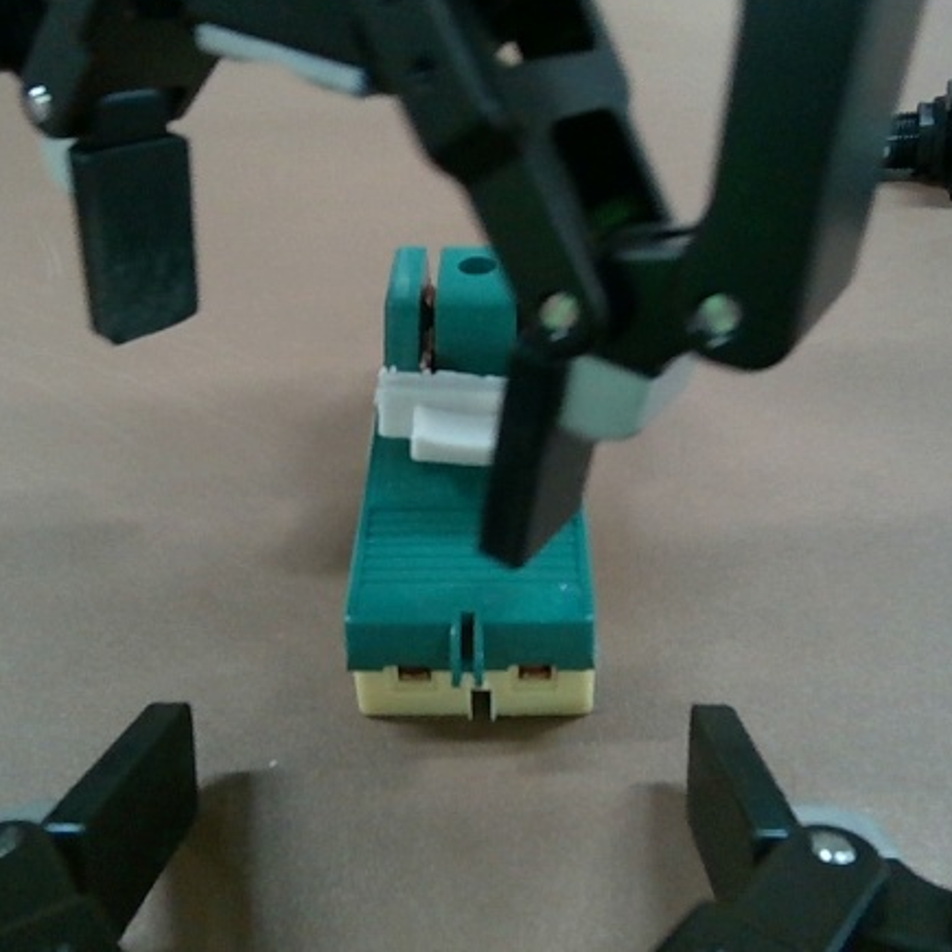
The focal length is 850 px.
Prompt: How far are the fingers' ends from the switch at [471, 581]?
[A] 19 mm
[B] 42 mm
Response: [B]

